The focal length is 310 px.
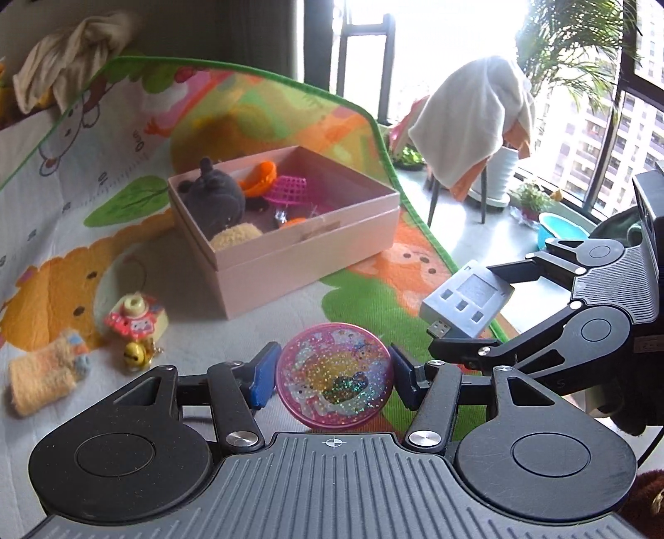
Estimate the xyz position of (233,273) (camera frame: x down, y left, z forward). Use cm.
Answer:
(0.0, 7.5, 22.6)

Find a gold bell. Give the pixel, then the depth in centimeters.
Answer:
[134, 355], 19.2 centimeters

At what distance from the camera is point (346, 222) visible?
27.3cm

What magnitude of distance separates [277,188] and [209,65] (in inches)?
11.56

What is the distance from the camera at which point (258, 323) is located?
248 mm

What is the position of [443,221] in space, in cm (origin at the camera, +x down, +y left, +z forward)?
(-27.6, -57.9, 155.0)

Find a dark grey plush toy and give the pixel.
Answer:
(212,199)

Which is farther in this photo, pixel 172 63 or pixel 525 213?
pixel 525 213

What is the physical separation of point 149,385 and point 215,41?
1260 millimetres

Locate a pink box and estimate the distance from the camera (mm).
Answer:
[307, 253], 262 mm

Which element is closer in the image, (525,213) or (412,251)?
(412,251)

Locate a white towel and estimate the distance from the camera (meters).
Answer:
(473, 125), 0.953 meters

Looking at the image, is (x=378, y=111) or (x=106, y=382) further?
(x=378, y=111)

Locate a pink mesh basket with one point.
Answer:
(286, 191)

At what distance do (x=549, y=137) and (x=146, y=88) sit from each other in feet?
7.539

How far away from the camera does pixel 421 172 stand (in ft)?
6.491

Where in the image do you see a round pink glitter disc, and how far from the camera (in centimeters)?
[334, 375], 12.2 centimeters

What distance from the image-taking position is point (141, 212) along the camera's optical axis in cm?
38.9

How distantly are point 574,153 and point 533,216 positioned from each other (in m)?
0.670

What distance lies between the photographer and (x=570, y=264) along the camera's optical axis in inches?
5.97

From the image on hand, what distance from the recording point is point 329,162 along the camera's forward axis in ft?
1.215

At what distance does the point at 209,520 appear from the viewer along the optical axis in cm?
3.6

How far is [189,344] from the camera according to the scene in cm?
22.4
